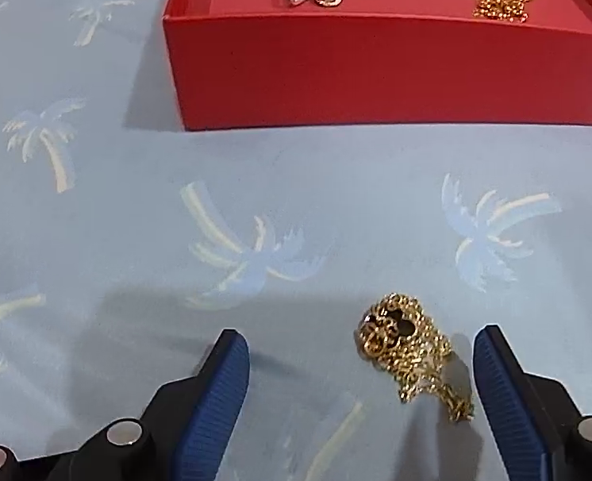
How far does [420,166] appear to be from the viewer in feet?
0.55

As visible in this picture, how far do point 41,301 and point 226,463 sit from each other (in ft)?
0.24

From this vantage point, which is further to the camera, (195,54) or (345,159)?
(345,159)

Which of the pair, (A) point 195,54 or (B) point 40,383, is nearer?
(B) point 40,383

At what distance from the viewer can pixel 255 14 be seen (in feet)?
0.45

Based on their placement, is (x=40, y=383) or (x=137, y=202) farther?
(x=137, y=202)

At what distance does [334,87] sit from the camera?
162mm

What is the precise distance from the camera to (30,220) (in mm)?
154

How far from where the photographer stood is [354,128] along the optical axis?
6.99 inches

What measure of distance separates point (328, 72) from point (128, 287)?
0.10 metres

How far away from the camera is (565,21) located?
23.0cm

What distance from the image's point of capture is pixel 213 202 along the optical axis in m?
0.16

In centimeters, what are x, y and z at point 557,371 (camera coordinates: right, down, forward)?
(7.5, 4.0, 12.4)

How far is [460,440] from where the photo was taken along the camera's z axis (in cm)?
11.5

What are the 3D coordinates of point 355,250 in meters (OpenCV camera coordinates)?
(0.018, 0.003, 0.148)

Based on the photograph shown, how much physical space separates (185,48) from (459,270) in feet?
0.36

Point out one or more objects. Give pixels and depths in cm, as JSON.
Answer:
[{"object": "plain red box", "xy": [438, 82], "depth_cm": 16.1}, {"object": "cloth", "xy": [41, 249], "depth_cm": 14.7}]

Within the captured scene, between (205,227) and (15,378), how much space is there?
7.7 cm
